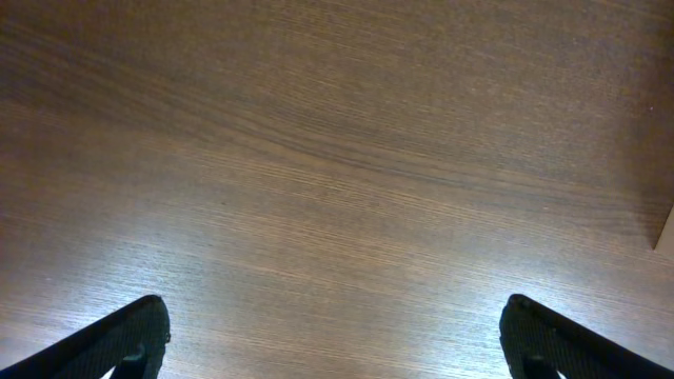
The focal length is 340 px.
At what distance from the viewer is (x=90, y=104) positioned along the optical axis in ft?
0.886

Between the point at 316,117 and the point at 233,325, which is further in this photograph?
the point at 233,325

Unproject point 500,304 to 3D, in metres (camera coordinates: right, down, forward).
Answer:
(0.148, 0.105, 0.311)

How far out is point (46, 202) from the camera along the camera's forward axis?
287 mm

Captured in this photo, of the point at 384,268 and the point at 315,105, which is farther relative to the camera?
the point at 384,268

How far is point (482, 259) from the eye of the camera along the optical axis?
0.988ft

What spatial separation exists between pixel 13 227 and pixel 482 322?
42.4cm

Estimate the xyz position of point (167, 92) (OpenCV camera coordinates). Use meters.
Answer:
(-0.135, -0.078, 0.269)

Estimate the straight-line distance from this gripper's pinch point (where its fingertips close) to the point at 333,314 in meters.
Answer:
0.230

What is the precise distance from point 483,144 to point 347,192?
0.119 meters

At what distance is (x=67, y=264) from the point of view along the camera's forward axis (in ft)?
0.980

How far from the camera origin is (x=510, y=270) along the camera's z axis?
0.996ft

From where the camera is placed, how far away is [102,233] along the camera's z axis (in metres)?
0.293

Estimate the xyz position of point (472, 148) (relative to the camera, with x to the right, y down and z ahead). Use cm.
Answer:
(11.0, -3.4, 28.0)

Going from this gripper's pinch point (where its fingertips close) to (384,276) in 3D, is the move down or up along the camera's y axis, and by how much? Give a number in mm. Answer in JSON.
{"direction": "down", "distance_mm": 43}

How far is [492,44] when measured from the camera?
263mm

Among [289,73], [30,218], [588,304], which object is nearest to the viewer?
[289,73]

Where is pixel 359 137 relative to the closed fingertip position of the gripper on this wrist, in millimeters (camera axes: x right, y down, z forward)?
(18, -77, 182)

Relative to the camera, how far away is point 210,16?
25.7cm

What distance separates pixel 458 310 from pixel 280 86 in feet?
0.820

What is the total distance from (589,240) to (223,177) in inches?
12.65

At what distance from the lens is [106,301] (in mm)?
307

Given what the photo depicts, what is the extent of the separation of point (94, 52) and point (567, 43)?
0.368 m

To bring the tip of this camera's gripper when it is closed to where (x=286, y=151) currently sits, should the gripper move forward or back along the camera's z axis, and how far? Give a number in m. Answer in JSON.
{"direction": "forward", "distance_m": 0.184}

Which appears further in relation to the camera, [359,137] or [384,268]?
[384,268]

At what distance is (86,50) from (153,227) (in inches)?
5.85

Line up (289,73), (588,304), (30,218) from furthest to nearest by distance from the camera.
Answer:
(588,304), (30,218), (289,73)
